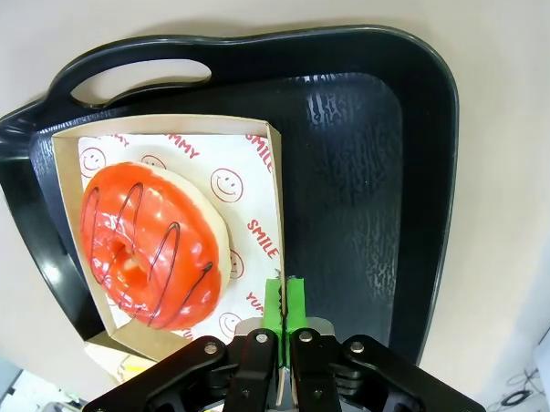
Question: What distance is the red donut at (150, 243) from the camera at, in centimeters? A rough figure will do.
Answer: 13 centimeters

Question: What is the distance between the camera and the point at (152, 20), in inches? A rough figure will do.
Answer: 6 inches

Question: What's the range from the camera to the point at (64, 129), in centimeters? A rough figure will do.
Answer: 18 centimeters

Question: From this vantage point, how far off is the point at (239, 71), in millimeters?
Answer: 136 millimeters

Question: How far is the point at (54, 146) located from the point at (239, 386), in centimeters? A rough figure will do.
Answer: 17 centimeters

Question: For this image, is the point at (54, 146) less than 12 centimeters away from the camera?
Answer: No

